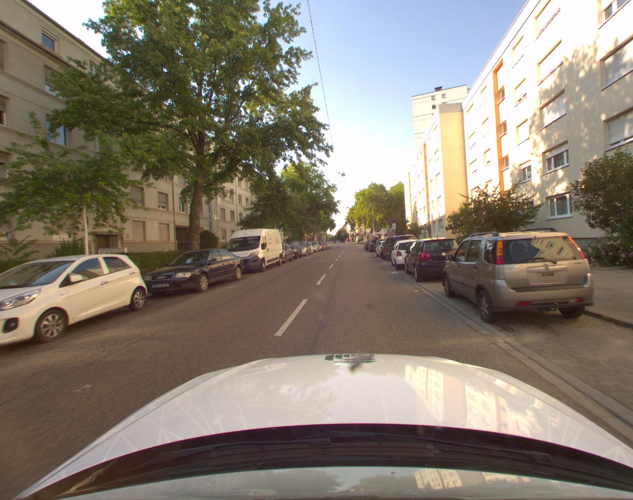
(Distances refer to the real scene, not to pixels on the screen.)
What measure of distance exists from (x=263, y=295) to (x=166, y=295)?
3.81 metres

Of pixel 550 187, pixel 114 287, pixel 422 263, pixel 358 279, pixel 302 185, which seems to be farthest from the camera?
pixel 302 185

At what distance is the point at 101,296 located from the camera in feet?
23.1

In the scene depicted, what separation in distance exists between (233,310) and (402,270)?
9.44 metres

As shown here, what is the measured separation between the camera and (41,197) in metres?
11.5

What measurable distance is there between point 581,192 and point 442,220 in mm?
24576

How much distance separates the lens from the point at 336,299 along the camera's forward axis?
25.4 feet

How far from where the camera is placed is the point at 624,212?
27.9 ft

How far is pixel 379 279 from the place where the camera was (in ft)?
37.3

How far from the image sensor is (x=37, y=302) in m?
5.65

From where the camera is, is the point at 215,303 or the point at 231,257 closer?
the point at 215,303

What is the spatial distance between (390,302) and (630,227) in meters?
8.81

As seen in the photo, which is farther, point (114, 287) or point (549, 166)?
point (549, 166)

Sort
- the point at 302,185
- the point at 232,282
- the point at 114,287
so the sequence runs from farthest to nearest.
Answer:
the point at 302,185 > the point at 232,282 > the point at 114,287

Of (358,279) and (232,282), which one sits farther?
(232,282)

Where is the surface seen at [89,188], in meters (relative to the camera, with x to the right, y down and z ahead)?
(-9.50, -2.57, 13.83)

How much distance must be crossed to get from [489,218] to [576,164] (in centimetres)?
523

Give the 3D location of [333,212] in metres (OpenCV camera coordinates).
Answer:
(3.74, -7.60, 62.03)

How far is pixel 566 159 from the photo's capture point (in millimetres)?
15445

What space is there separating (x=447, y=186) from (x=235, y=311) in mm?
31331

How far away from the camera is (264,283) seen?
11.1 meters

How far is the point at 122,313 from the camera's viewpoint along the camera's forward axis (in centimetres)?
764

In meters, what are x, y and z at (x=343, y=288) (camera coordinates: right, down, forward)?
(0.89, 1.17, 9.54)
